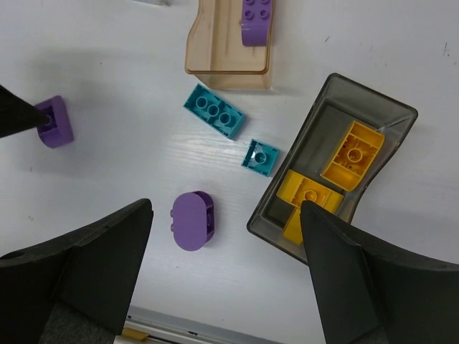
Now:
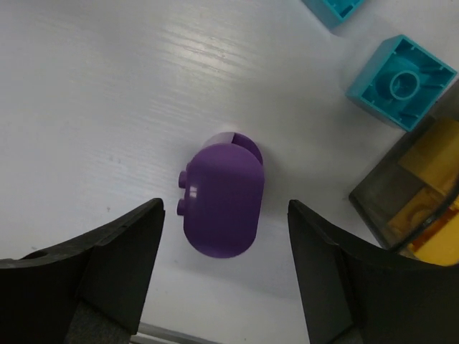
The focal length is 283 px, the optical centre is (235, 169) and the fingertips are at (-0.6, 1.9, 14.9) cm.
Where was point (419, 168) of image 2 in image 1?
[280, 194]
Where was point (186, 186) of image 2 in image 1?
[173, 216]
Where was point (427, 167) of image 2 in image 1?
[283, 193]
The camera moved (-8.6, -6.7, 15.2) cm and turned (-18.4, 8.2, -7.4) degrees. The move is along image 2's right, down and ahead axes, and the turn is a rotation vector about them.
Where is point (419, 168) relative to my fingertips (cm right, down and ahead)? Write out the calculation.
In image 1: (280, 194)
Lens distortion: small
Without the rotation = (280, 194) rotated by (18.4, -8.2, 7.4) degrees = (242, 105)
Shift in x = 242 − 419 = -177 px
Pixels from centre = 242 − 235 = 7 px
Depth = (focal length × move right − pixels from centre × move ahead) ÷ shift = (283 × (-8.6) − 7 × 15.2) ÷ (-177) = (-2433.8 − 106.4) ÷ (-177) = -2540.2 ÷ (-177) = 14.4 cm
Right of the camera = (x − centre x) × depth ÷ focal length = (419 − 235) × 14.4 ÷ 283 = 9.4 cm
Down from the camera = (y − centre y) × depth ÷ focal length = (168 − 169) × 14.4 ÷ 283 = -0.1 cm
Offset = (right, down, depth) − fingertips = (9.4, -0.1, 14.4) − (-0.6, 1.9, 14.9) = (10.0, -2.0, -0.5) cm
Between the fingers? no
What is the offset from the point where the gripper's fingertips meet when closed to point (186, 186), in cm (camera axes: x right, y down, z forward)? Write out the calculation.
In image 1: (173, 216)
Lens distortion: small
Without the rotation = (173, 216) rotated by (18.4, -8.2, 7.4) degrees = (129, 113)
Shift in y = 113 − 186 = -73 px
Pixels from centre = 113 − 169 = -56 px
Depth = (focal length × move down − pixels from centre × move ahead) ÷ shift = (283 × (-6.7) − (-56) × 15.2) ÷ (-73) = (-1896.1 − (-851.2)) ÷ (-73) = -1044.9 ÷ (-73) = 14.3 cm
Right of the camera = (x − centre x) × depth ÷ focal length = (186 − 235) × 14.3 ÷ 283 = -2.5 cm
Down from the camera = (y − centre y) × depth ÷ focal length = (186 − 169) × 14.3 ÷ 283 = 0.9 cm
Offset = (right, down, depth) − fingertips = (-2.5, 0.9, 14.3) − (-0.6, 1.9, 14.9) = (-1.9, -1.0, -0.6) cm
Between the fingers? maybe
